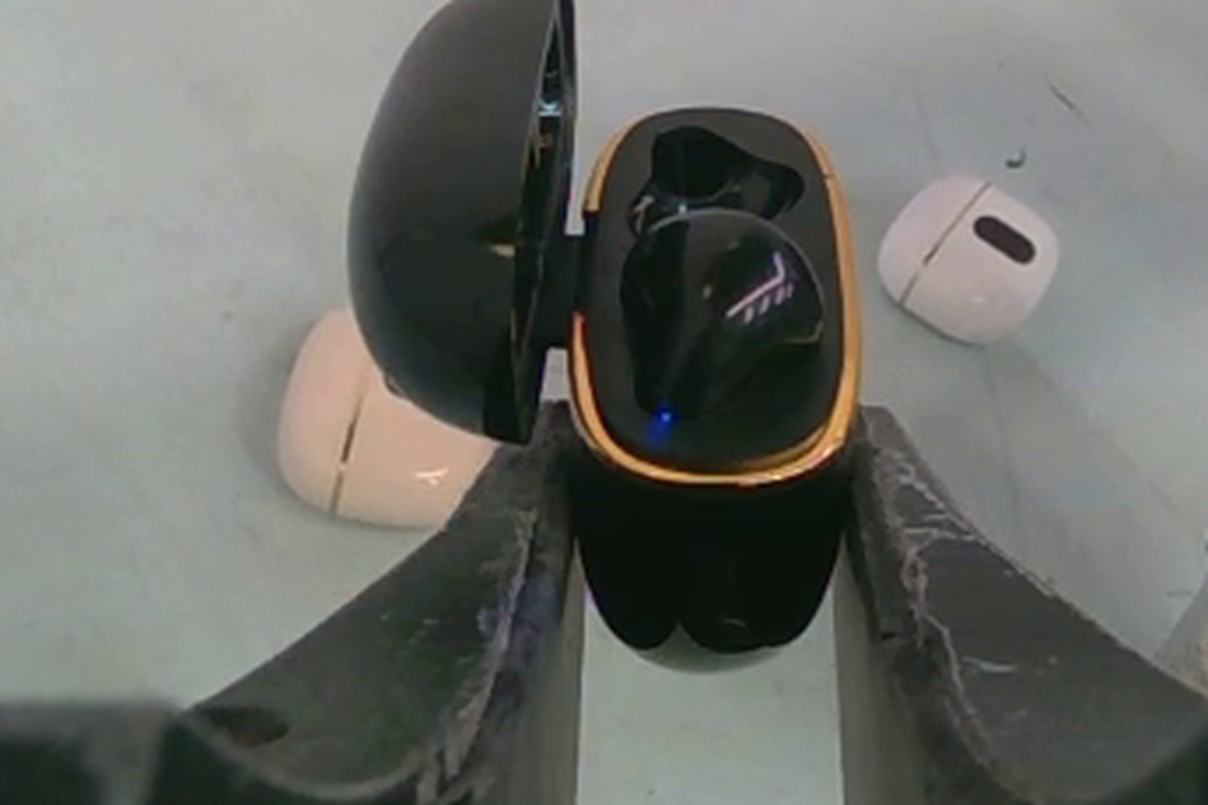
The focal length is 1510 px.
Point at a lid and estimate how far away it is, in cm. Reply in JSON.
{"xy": [467, 166], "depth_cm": 10.7}
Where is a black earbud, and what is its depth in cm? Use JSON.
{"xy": [716, 281], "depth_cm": 11.7}
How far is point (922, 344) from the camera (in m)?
0.41
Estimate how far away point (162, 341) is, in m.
0.34
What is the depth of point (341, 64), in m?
0.42
